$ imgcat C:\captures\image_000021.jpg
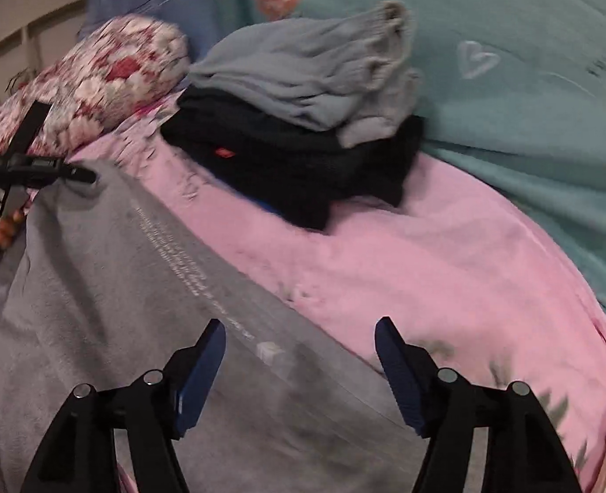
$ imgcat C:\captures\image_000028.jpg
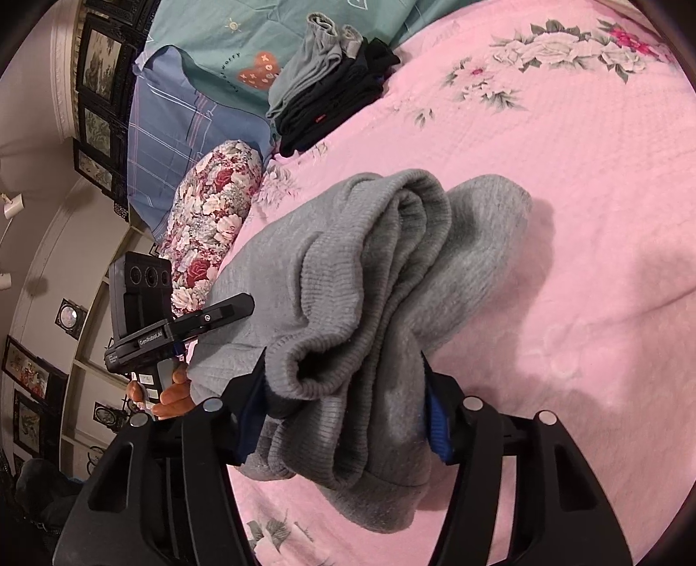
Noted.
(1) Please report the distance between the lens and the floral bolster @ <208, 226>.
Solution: Close to 0.650 meters.
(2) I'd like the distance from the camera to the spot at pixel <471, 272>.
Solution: 0.109 meters, roughly.
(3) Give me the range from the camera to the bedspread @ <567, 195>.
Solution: 0.126 meters from the camera.
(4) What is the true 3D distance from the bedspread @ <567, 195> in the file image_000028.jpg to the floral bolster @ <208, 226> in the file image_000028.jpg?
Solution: The distance is about 0.744 meters.
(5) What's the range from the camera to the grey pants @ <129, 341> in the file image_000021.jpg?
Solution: Roughly 0.144 meters.
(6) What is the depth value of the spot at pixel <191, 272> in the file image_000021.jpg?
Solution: Depth: 0.196 meters.
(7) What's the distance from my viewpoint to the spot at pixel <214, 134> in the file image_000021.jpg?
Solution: 0.242 meters or so.
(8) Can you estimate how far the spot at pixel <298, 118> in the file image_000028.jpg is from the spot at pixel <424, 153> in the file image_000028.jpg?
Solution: Around 0.318 meters, point to point.
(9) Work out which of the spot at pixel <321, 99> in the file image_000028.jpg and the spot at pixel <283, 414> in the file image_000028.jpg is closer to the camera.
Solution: Going with the spot at pixel <283, 414> in the file image_000028.jpg.
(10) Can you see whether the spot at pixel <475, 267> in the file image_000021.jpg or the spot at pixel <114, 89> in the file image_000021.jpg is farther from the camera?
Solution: The spot at pixel <114, 89> in the file image_000021.jpg is the more distant one.
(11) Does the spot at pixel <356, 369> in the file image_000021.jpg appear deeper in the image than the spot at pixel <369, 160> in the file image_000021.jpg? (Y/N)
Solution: N
